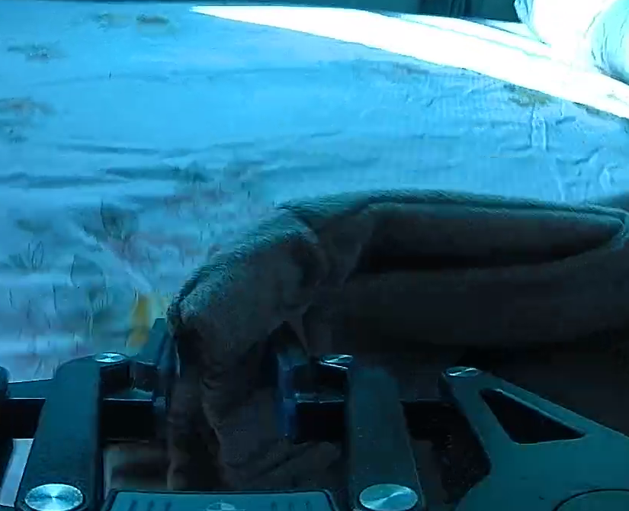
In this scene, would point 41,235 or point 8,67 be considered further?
point 8,67

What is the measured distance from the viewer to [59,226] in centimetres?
33.8

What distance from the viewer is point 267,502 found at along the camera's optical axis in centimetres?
6.6

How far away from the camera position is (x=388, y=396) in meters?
0.094

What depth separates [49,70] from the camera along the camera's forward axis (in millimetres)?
604

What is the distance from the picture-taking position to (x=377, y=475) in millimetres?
71

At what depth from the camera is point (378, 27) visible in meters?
1.074

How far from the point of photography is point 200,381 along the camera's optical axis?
0.131 meters

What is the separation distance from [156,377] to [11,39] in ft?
2.637

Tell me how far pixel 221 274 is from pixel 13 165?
0.331 m

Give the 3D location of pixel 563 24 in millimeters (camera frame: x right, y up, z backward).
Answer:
(605, 517, -1171)

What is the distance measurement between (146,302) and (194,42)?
617 mm

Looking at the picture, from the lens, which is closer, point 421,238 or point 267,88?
point 421,238

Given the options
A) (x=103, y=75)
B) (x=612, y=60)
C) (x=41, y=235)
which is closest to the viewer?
(x=41, y=235)

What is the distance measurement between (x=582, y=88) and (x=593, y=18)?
1.031ft

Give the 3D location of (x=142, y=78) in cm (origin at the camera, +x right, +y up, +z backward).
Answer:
(-19.9, 20.7, -62.3)

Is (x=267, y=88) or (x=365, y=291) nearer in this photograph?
(x=365, y=291)

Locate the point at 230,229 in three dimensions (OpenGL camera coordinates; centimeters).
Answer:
(-5.5, 1.7, -37.6)

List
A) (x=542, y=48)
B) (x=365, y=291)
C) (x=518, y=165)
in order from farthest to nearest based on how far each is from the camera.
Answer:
(x=542, y=48)
(x=518, y=165)
(x=365, y=291)

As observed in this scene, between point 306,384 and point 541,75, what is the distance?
0.977m

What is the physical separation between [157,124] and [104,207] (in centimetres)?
16.3

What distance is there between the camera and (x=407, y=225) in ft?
0.572

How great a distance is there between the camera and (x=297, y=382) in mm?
108
